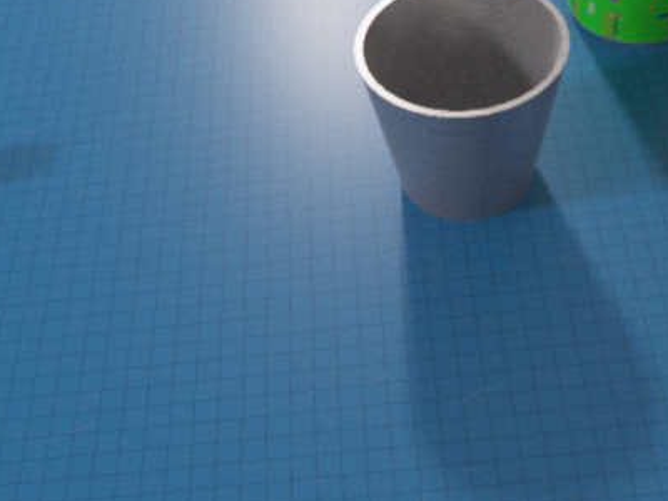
Question: Between the spot at (52, 174) and the cup at (463, 69), how far is it (millimeters)?
Answer: 211mm.

Question: what is distance of the spot at (600, 22) to the camera
In millimeters, please.
Answer: 558mm.

Question: How much farther off is the spot at (179, 42) than the spot at (461, 473) (millimeters)?
Answer: 184mm.

Question: Which of the spot at (52, 174) and the spot at (556, 69) is at the greater distance from the camera?
Answer: The spot at (52, 174).

Question: Estimate how far from the lens the spot at (428, 69) is. In millimeters, please.
Answer: 514mm.

